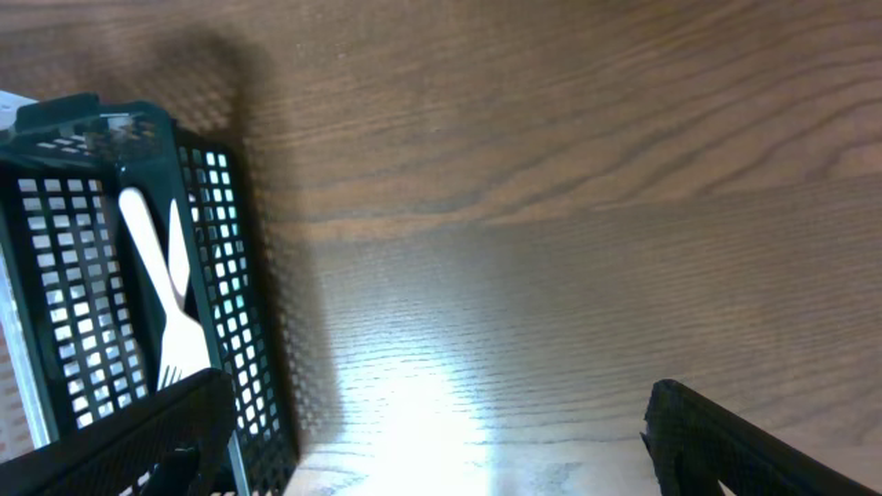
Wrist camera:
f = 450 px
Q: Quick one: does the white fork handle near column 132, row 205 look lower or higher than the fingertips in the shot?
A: higher
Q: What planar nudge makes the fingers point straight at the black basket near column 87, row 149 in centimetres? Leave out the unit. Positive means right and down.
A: [-23, -1]
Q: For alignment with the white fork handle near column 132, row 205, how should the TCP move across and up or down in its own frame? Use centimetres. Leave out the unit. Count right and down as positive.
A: [-23, 4]
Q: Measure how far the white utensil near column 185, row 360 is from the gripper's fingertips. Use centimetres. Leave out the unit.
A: 31
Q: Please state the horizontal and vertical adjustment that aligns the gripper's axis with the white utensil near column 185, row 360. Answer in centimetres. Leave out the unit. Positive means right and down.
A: [-19, 15]
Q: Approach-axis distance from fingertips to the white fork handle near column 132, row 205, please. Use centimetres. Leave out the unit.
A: 25
